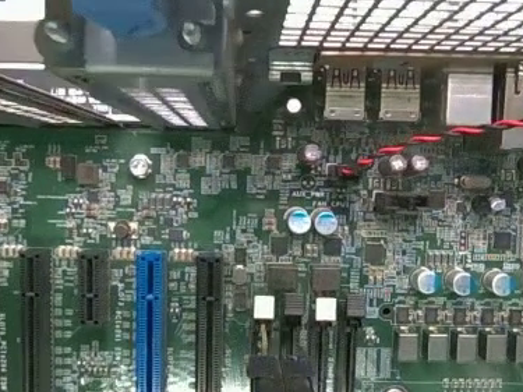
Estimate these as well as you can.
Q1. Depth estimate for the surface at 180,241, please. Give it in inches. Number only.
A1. 7.6

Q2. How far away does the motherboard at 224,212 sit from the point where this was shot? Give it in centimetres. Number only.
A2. 19.4

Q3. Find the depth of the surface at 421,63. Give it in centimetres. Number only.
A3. 16.4

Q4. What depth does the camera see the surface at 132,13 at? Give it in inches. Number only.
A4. 2.9

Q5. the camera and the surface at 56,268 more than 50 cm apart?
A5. no

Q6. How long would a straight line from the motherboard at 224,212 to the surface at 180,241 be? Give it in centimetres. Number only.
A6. 1.8

